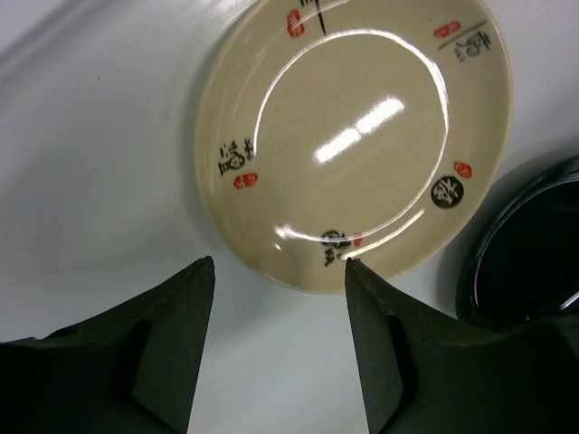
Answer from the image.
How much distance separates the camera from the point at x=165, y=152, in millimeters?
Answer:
150mm.
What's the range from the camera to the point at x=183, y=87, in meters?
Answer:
0.141m.
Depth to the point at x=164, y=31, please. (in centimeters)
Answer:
13.1cm.
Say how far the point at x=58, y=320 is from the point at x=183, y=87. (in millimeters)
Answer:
128mm.
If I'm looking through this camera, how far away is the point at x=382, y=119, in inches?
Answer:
6.6in.
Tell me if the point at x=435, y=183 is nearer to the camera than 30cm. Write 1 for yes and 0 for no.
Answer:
1
